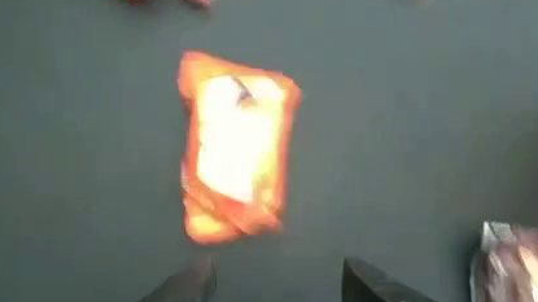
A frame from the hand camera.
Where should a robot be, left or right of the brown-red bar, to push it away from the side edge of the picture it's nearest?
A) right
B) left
A)
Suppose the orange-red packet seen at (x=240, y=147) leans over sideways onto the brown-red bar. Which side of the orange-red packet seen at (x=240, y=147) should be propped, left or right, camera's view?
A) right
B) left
A)
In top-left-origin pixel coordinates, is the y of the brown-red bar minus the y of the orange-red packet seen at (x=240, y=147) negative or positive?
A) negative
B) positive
B)
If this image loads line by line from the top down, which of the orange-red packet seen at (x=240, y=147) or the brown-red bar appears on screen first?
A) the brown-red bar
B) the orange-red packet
B)
